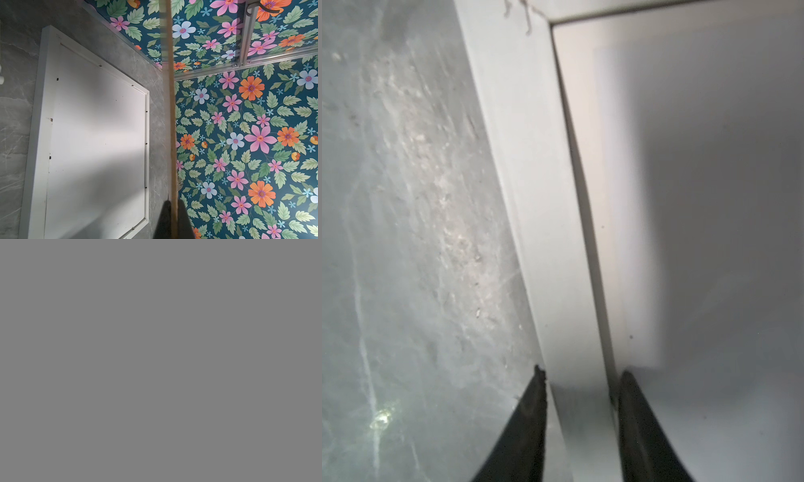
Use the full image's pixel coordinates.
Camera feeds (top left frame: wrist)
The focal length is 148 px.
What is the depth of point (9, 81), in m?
0.225
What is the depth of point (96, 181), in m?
0.342
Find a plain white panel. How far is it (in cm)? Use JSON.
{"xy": [97, 127], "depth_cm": 34.9}
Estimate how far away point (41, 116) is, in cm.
24.3
